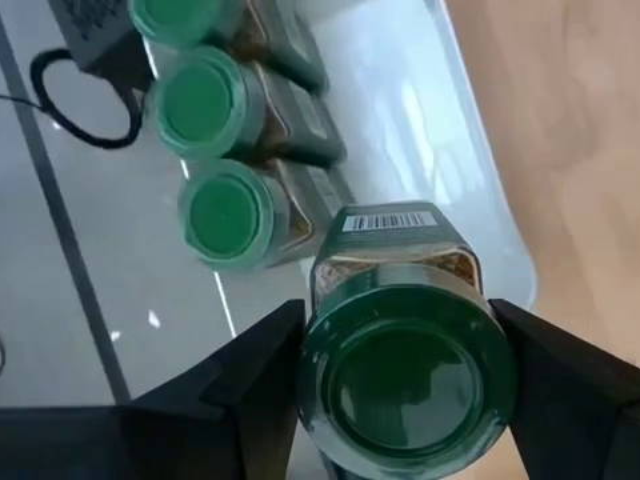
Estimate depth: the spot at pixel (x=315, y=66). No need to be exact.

25 cm

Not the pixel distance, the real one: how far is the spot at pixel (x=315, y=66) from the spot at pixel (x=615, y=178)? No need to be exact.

17 cm

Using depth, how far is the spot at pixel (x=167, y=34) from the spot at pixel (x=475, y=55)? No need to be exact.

16 cm

